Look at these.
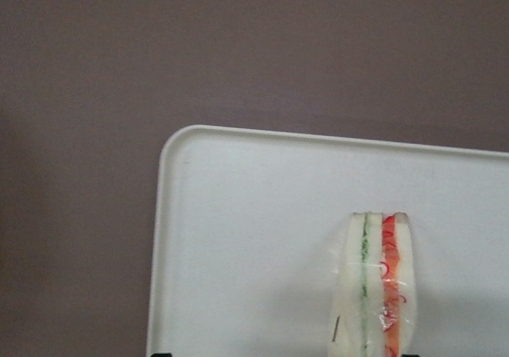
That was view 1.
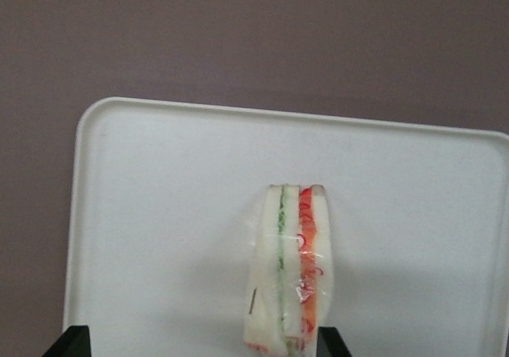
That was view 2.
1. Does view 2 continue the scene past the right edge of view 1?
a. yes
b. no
a
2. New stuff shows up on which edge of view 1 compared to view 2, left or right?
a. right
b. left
b
